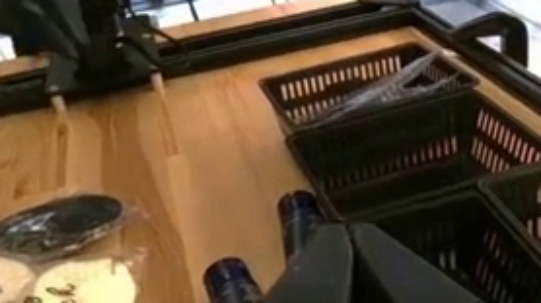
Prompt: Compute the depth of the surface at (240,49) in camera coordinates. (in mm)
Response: 721mm

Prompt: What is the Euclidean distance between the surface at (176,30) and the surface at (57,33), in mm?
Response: 426mm

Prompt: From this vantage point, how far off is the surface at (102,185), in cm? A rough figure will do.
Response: 54cm

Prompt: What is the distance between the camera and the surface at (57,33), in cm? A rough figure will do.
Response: 39cm

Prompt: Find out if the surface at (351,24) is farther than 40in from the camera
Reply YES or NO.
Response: NO

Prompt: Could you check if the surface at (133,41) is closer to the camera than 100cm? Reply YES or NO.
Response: YES

